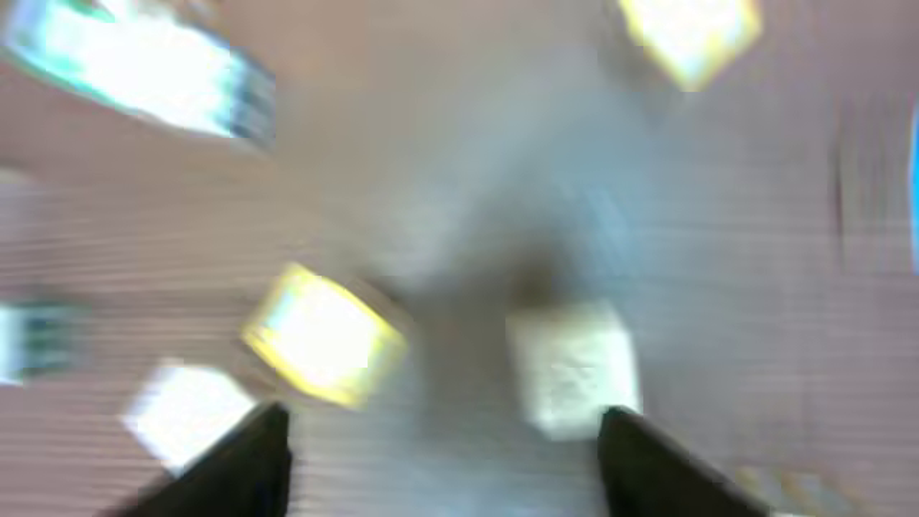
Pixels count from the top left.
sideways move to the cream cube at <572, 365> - 3 cm right
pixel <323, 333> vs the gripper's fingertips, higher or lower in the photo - higher
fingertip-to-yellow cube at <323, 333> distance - 7 cm
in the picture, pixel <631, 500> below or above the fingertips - below
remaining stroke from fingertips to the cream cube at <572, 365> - 4 cm
